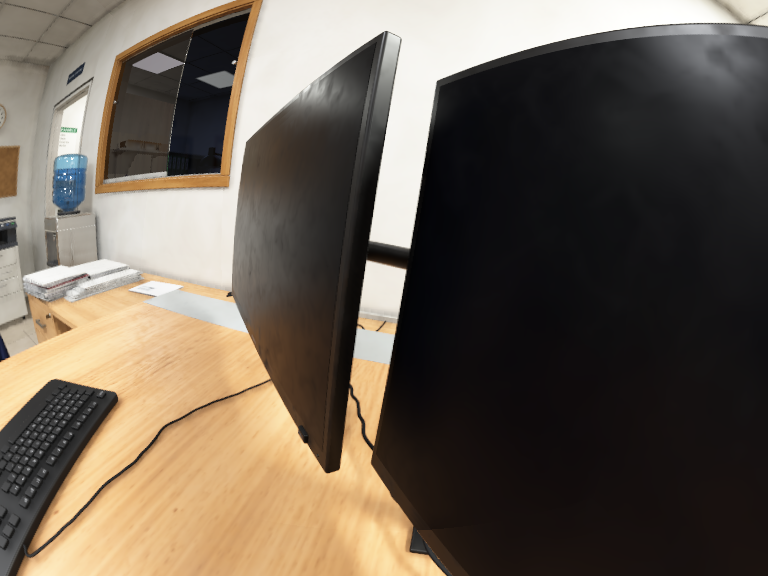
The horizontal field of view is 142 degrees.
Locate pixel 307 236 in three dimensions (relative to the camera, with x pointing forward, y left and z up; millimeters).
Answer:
(257, 66, 44)

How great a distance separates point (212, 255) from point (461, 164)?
136.9 cm

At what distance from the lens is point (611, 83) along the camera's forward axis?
90mm

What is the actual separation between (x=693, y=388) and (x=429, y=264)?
175 millimetres

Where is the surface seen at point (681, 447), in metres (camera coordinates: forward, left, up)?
(0.066, -0.111, -0.060)

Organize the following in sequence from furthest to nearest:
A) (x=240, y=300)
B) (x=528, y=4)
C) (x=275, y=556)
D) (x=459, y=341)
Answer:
(x=528, y=4), (x=240, y=300), (x=275, y=556), (x=459, y=341)

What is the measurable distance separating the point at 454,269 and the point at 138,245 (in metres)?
1.870

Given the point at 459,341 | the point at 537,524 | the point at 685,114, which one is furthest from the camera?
the point at 459,341

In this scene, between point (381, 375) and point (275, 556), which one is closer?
point (275, 556)

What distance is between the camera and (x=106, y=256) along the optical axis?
1.457 meters

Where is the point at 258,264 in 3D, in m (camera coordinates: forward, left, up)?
(0.421, 0.181, 0.034)

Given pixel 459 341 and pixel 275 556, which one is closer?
pixel 459 341

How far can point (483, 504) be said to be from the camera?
0.501 feet

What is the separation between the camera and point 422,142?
3.262 feet

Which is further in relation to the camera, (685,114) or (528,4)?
(528,4)

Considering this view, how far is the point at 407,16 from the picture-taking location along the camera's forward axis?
2.847 ft

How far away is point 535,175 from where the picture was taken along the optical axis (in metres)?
0.135

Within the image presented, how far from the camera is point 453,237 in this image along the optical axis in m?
0.192

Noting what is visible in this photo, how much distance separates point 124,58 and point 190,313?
1984mm

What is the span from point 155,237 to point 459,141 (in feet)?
5.605

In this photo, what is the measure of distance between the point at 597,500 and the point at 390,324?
1.046 metres

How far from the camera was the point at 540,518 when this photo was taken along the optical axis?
11.6 cm

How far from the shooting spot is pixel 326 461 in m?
0.243
